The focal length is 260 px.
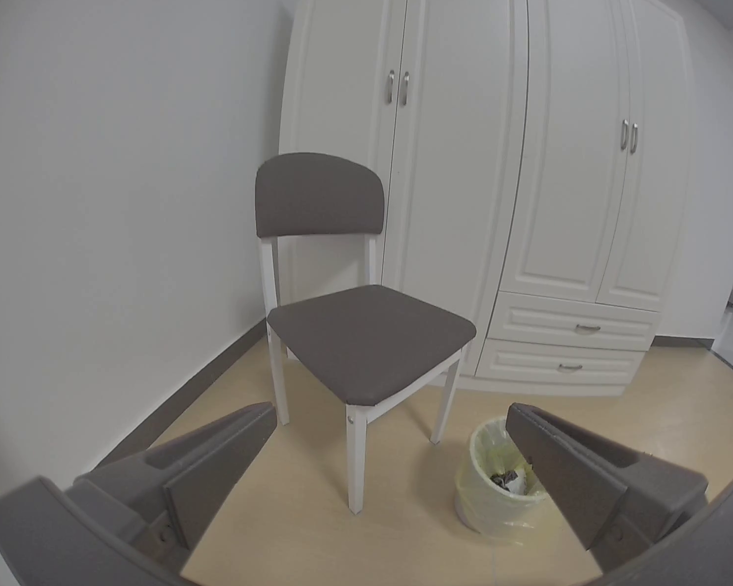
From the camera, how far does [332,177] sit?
621 millimetres

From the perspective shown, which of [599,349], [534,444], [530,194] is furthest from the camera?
[599,349]

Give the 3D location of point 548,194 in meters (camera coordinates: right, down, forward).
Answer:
(0.568, -0.308, 0.650)

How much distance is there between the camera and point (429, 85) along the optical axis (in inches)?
24.37

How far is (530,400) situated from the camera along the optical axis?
88.9 cm

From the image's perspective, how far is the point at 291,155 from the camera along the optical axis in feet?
1.78

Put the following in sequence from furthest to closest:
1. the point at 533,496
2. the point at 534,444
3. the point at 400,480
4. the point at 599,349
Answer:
the point at 599,349
the point at 400,480
the point at 533,496
the point at 534,444

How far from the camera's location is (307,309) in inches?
23.91

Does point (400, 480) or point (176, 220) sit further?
point (176, 220)

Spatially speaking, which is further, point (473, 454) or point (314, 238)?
point (314, 238)

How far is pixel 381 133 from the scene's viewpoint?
2.315 feet

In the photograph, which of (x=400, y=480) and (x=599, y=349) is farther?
(x=599, y=349)

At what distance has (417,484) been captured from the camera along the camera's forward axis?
0.60 meters

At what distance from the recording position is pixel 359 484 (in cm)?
47.3

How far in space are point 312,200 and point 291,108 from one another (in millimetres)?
437

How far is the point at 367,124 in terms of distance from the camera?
0.70 m

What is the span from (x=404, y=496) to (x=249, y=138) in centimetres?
135.2

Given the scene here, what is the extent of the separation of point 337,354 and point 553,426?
0.41 m

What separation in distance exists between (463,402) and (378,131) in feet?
3.32

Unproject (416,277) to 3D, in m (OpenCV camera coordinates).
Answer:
(0.167, -0.052, 0.846)

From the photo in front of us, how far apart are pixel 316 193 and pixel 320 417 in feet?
2.32

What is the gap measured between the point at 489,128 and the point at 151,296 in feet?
3.69

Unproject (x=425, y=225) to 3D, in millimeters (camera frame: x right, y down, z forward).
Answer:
(187, -215, 778)
